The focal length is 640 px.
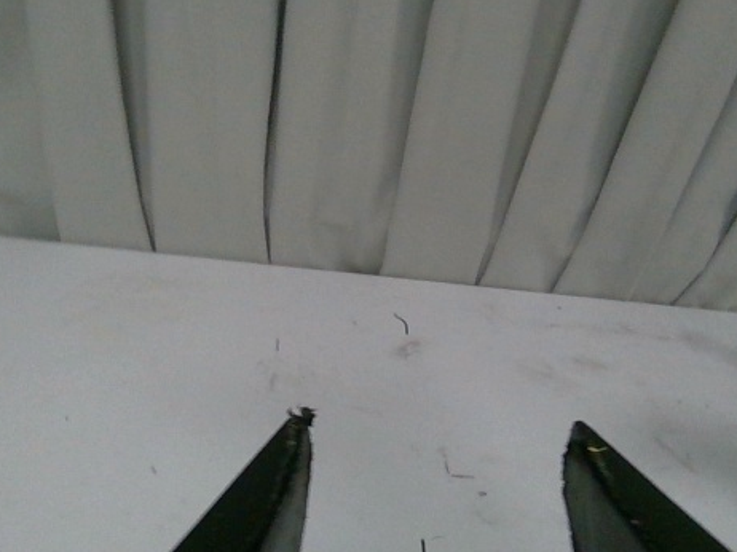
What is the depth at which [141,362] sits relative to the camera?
1.733 ft

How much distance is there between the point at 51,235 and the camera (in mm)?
672

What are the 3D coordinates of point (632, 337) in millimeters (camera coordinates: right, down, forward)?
(272, 63, 651)

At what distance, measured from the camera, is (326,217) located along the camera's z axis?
64.7 cm

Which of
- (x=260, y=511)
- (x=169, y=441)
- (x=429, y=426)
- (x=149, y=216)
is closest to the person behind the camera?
(x=260, y=511)

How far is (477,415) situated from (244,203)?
30.4 cm

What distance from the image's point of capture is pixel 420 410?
1.699ft

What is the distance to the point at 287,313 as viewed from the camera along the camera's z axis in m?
0.613

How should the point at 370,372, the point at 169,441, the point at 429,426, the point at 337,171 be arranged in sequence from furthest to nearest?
the point at 337,171 → the point at 370,372 → the point at 429,426 → the point at 169,441

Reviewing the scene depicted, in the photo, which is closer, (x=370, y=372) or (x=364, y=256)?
(x=370, y=372)

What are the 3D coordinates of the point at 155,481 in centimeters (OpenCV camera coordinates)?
(-14.3, 13.8, 42.7)

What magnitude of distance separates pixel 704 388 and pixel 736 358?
0.269 ft

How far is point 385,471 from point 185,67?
0.374 m

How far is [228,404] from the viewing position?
0.499m

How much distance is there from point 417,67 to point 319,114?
0.095 metres

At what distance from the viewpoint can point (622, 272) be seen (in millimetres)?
678

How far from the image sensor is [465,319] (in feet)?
2.110

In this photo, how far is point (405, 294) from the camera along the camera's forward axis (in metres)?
0.671

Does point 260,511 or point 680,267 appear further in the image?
point 680,267

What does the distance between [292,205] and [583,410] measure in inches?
13.12

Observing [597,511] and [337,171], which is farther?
[337,171]

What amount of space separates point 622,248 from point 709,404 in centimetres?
17.4

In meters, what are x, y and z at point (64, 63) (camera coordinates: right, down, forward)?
(-0.258, -0.181, 0.540)
